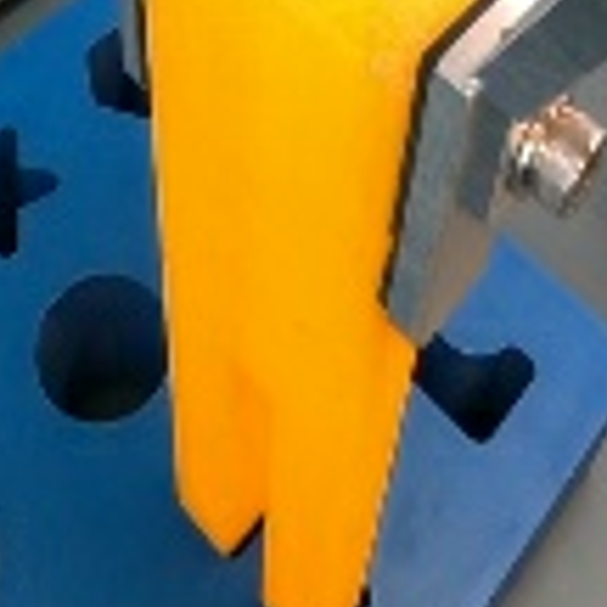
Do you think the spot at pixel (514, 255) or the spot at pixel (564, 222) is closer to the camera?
Of the spot at pixel (514, 255) and the spot at pixel (564, 222), the camera is closer to the spot at pixel (514, 255).
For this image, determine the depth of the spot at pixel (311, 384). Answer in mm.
By my estimate, the spot at pixel (311, 384) is 162 millimeters from the camera.
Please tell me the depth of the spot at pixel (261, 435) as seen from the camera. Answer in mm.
From the lens, the spot at pixel (261, 435) is about 205 millimeters away.
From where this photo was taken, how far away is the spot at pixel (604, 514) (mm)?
The camera is separated from the spot at pixel (604, 514) by 312 millimeters.
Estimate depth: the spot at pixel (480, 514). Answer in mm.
The picture puts the spot at pixel (480, 514) at a depth of 254 millimeters.
